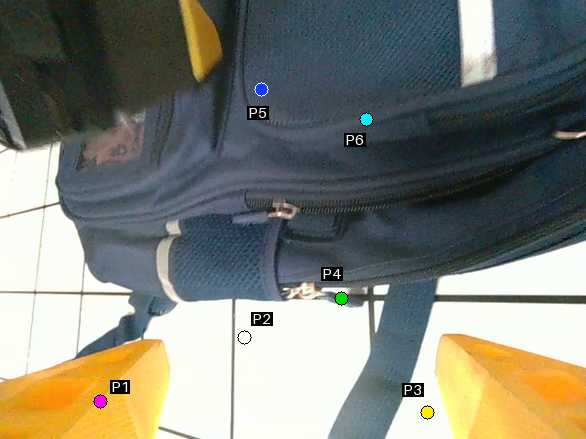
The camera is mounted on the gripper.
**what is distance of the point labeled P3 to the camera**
0.177m.

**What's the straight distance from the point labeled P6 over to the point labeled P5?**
Approximately 0.052m.

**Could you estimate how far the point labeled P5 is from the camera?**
Depth: 0.159m.

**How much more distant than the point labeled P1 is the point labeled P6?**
0.070m more distance.

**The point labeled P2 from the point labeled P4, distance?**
Close to 0.081m.

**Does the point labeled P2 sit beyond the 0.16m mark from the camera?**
yes

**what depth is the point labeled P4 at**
Roughly 0.203m from the viewpoint.

